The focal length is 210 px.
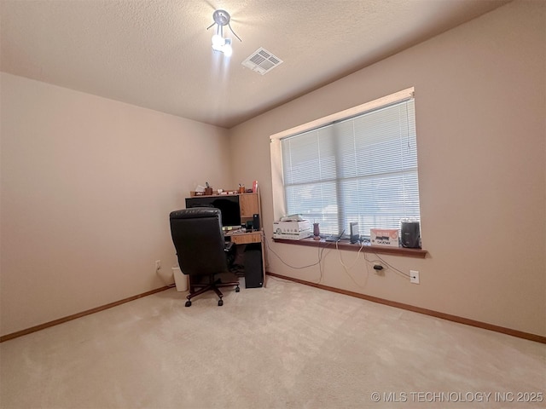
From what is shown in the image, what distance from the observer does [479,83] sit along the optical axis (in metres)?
1.68

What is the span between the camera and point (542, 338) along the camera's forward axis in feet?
4.99

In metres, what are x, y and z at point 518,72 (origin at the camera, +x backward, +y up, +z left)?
(-1.54, 0.97, -1.80)

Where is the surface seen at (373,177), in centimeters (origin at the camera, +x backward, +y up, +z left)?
(-248, 32, -118)

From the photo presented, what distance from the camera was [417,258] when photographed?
2.02 meters

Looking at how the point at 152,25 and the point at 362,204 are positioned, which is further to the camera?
the point at 362,204

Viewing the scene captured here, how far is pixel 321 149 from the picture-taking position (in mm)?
2932

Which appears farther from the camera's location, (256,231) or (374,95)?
(256,231)

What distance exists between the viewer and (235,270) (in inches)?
137

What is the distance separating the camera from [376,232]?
2.28 metres

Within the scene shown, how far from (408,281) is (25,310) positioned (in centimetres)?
377

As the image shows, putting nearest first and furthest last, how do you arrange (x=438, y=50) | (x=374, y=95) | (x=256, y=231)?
(x=438, y=50) → (x=374, y=95) → (x=256, y=231)

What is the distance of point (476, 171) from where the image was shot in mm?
1723

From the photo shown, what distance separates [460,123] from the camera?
1.78 meters

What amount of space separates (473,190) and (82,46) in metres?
3.47

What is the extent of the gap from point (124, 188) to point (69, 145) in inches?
27.3

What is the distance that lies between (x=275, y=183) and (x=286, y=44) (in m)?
1.83

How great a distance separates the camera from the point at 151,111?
3.00 m

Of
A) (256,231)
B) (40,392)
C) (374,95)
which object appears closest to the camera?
(40,392)

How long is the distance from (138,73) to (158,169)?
4.11ft

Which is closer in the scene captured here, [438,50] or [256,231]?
[438,50]

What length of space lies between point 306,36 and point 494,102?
1.58 m

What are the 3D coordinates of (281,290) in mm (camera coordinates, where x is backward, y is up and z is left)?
(-2715, -1115, -115)
